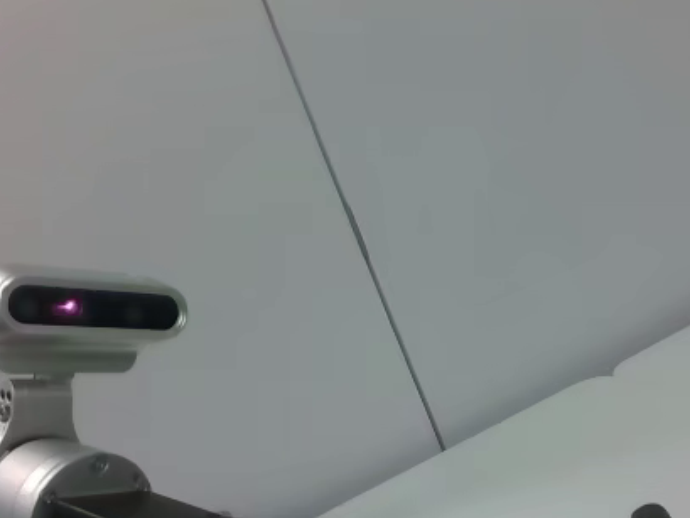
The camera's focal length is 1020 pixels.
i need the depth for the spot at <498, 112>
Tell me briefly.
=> Maybe 35.4 inches.
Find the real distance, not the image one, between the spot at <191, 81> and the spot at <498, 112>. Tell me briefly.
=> The distance is about 10.5 inches.
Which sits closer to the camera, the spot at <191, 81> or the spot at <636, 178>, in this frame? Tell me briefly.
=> I'd say the spot at <191, 81>.
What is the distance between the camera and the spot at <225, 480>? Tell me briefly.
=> About 33.8 inches from the camera.
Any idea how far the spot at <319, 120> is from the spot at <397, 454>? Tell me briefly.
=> Somewhere around 11.8 inches.
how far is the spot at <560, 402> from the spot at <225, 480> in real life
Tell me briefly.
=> About 11.7 inches apart.
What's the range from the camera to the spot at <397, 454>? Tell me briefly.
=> I'd estimate 35.4 inches.
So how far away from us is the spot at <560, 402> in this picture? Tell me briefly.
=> The depth is 34.8 inches.
